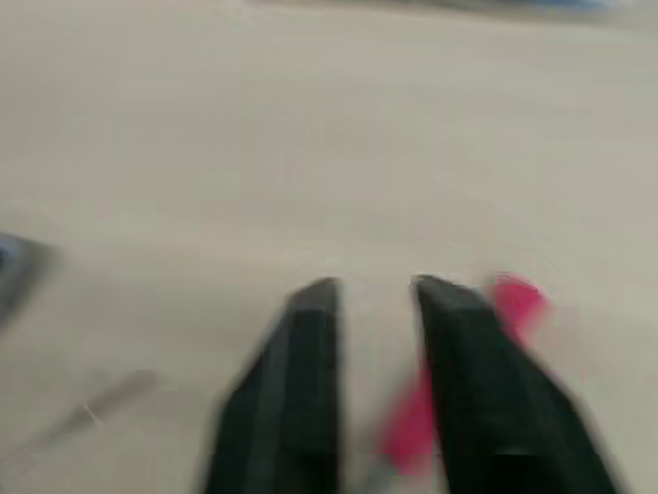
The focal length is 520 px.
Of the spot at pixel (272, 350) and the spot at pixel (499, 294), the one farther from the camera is the spot at pixel (499, 294).
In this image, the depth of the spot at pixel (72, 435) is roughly 19.3 cm.
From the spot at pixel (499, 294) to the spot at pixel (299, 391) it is 17.2 cm.
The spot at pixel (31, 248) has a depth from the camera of 25.2 cm.
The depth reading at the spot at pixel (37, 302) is 23.1 cm.
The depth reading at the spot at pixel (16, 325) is 22.2 cm.
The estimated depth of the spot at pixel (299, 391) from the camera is 6.4 cm.
